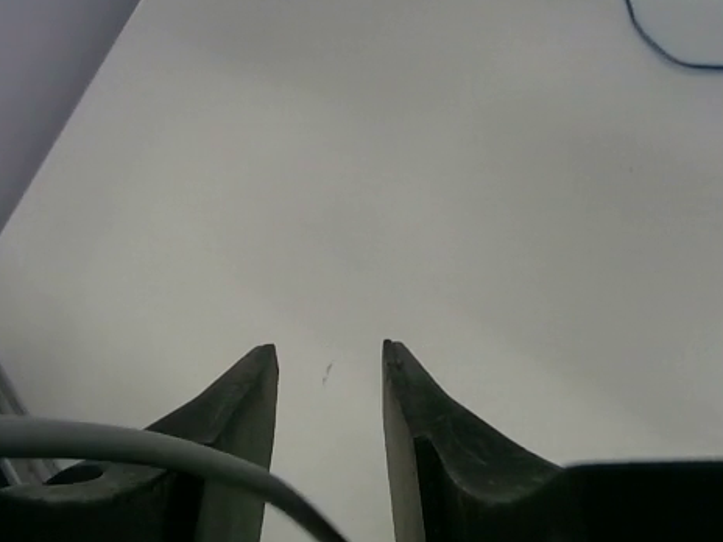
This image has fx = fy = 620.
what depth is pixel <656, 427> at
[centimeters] roughly 25.9 centimeters
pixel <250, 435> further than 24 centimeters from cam no
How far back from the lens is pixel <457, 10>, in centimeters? roughly 38.8 centimeters
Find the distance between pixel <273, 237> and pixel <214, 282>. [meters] roughly 0.056 meters
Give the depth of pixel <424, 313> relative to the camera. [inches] roughly 13.1 inches
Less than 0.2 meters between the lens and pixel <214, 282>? no
